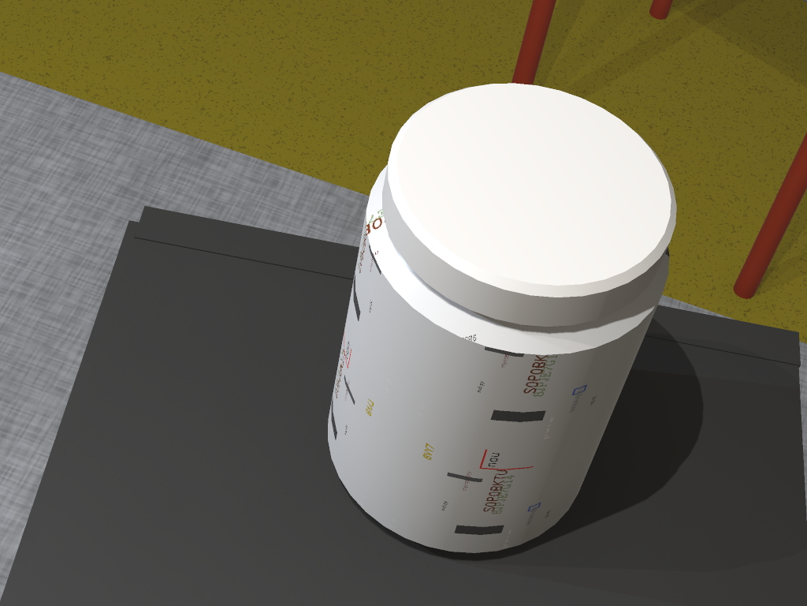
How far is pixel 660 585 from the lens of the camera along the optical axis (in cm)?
45.4

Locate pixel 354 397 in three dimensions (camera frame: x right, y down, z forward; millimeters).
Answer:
(-14, 26, 425)

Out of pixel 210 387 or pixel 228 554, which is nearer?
pixel 228 554

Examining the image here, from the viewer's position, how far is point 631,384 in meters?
0.50

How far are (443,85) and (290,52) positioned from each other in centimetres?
21.6

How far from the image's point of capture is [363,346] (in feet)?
1.34

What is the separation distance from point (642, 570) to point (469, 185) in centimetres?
14.4

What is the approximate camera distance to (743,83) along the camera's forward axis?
7.283 ft

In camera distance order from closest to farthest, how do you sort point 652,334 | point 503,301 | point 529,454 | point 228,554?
point 503,301
point 529,454
point 228,554
point 652,334

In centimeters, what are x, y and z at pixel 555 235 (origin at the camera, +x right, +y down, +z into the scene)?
(3.7, -1.6, 37.2)

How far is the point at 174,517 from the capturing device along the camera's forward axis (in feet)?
1.46

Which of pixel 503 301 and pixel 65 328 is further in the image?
pixel 65 328

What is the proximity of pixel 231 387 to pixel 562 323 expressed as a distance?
143 millimetres

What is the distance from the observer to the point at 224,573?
43.6 cm

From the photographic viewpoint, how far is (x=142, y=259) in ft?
1.66

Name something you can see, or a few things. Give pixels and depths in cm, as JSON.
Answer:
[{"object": "jar", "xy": [496, 312], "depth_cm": 36.8}]

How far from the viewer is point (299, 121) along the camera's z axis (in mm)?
2039

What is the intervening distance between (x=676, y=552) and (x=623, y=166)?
5.24 inches
